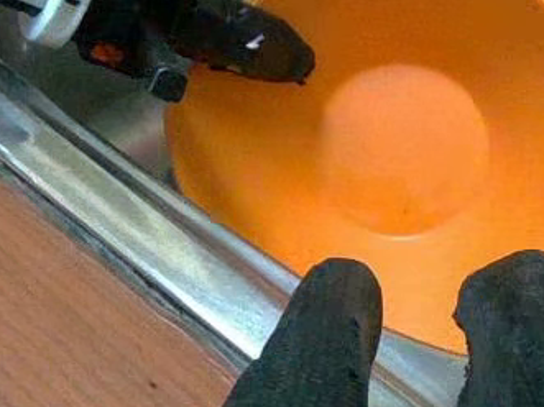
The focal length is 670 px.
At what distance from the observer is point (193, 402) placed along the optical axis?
163 millimetres

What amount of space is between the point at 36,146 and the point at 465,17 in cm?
19.1

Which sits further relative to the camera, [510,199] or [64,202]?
[510,199]

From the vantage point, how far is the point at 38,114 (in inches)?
9.01

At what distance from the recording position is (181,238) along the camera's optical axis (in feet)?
0.640

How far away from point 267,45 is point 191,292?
14.3 centimetres

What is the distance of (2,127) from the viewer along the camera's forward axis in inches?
8.74

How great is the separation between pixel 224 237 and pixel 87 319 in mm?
44

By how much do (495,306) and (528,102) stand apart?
0.244 metres

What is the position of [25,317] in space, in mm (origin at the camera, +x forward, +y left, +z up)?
(177, 62, -29)

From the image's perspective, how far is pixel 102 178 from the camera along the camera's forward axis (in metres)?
0.210

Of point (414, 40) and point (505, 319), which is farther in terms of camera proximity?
point (414, 40)

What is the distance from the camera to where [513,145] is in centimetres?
31.5

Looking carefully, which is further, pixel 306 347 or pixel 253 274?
pixel 253 274

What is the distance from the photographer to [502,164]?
12.68 inches

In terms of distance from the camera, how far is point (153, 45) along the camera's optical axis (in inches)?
10.02

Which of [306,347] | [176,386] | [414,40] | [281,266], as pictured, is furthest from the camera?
[414,40]

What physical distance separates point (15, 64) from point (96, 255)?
0.133 meters

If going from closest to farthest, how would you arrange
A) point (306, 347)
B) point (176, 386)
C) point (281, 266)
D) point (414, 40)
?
point (306, 347), point (176, 386), point (281, 266), point (414, 40)

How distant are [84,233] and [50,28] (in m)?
0.087

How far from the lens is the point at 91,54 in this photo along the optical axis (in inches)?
10.30

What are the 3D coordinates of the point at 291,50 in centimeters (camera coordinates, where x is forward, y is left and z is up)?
(30.0, -0.9, 6.9)

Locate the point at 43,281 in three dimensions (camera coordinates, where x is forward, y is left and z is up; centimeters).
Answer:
(18.6, 6.0, -2.1)
